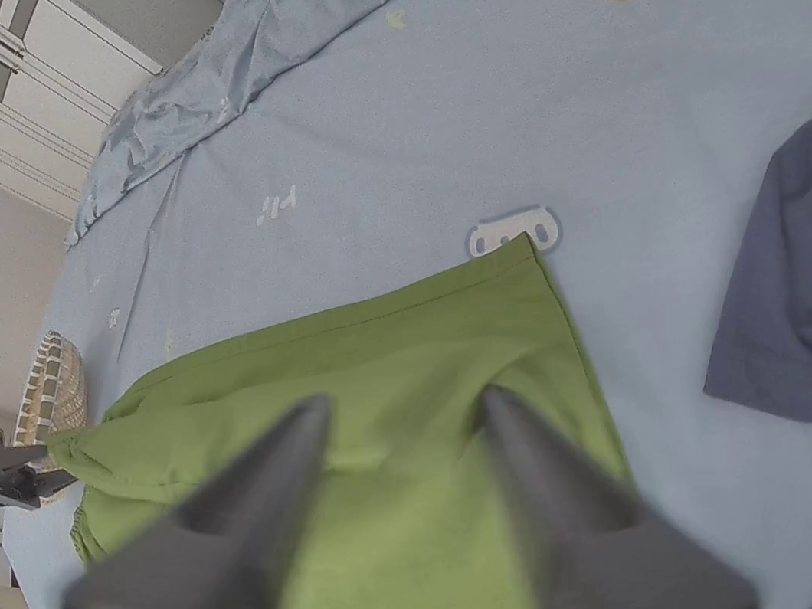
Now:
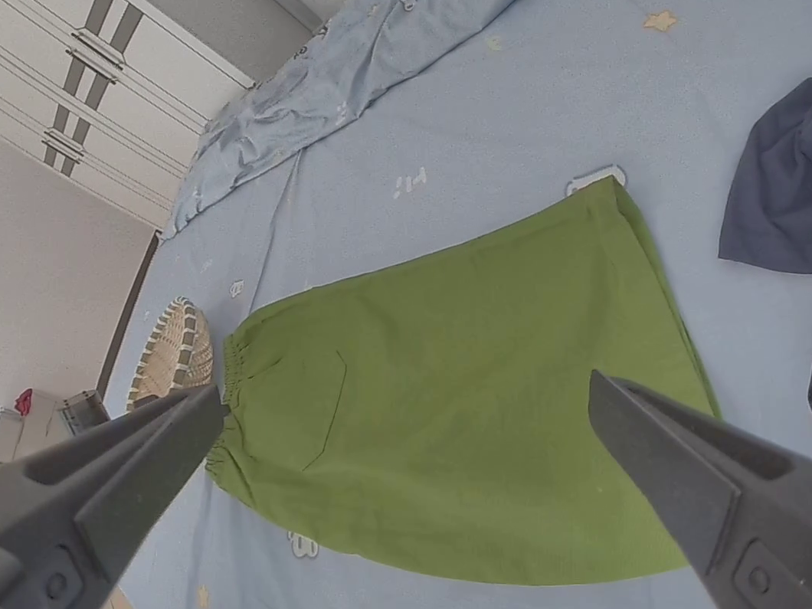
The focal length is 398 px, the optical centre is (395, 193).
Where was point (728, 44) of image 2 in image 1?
[720, 21]
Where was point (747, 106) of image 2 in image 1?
[755, 121]
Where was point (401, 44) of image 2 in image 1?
[289, 23]
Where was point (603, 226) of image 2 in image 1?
[517, 311]
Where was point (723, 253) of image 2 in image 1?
[712, 385]
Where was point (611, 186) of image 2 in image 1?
[533, 247]
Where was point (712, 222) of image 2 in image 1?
[695, 325]
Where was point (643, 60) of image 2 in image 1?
[590, 42]
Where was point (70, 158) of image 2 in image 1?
out of view
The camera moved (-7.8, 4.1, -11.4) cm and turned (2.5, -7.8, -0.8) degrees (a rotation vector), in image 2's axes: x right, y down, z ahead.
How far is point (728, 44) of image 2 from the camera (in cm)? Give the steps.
Same point in image 1: (720, 21)
Lens distortion: too large to triangulate
Depth by eye ≈ 27.0 cm
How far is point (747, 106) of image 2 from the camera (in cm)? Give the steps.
Same point in image 1: (755, 121)
Lens distortion: too large to triangulate
Depth by eye ≈ 23.9 cm
